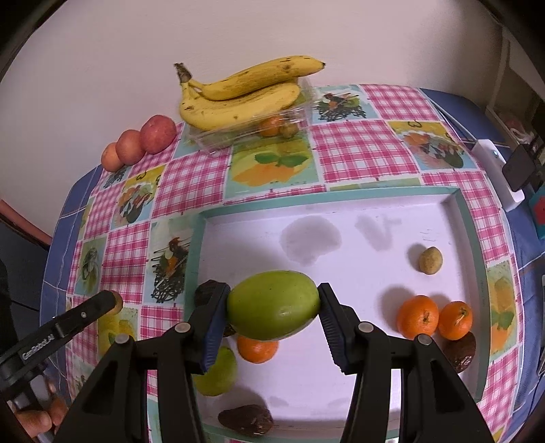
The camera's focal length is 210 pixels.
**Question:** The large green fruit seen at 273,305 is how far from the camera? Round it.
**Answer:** 4 inches.

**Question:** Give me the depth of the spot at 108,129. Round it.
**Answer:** 14 inches.

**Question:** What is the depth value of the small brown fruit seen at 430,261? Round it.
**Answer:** 6 inches.

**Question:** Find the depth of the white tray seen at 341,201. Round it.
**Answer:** 8 inches.

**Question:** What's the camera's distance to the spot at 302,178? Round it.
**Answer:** 9 inches.

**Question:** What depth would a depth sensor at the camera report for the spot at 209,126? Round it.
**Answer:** 9 inches.

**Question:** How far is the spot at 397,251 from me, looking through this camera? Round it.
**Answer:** 7 inches.

